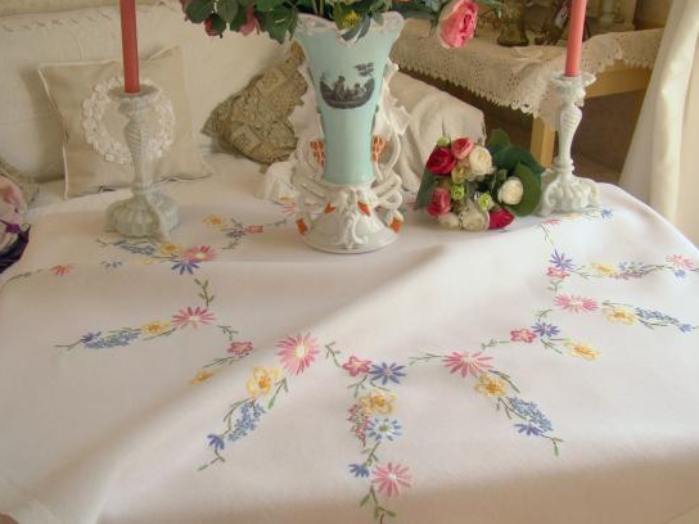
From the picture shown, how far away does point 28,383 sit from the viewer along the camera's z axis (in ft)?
2.83

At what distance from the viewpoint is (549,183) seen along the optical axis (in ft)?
3.93

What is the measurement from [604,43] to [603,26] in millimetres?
300

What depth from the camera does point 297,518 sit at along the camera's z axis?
0.70 metres

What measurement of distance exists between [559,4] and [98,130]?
1325mm

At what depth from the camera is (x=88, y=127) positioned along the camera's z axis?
6.67 feet

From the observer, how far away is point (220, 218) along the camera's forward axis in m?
1.23

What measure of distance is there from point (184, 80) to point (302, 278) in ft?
4.49

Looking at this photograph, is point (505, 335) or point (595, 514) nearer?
point (595, 514)

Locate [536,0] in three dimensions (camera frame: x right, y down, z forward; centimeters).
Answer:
(54, -76, 229)

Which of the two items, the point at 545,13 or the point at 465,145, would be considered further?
the point at 545,13

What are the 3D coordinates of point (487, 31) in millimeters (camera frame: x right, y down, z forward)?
(438, -731, 2496)

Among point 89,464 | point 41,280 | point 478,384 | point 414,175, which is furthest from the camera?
point 414,175

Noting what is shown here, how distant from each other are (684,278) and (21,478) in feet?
2.76

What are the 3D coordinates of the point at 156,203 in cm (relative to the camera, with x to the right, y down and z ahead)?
(-29, -9, 118)

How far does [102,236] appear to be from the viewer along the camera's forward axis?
1176 mm

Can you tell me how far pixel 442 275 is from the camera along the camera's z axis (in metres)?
1.00

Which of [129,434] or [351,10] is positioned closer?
[129,434]

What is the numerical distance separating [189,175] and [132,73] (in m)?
1.05

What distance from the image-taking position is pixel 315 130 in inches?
43.4

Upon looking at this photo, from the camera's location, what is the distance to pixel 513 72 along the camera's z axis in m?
2.05

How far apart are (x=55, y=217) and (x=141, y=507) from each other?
0.69 metres

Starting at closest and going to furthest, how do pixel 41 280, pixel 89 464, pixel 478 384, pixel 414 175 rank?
1. pixel 89 464
2. pixel 478 384
3. pixel 41 280
4. pixel 414 175
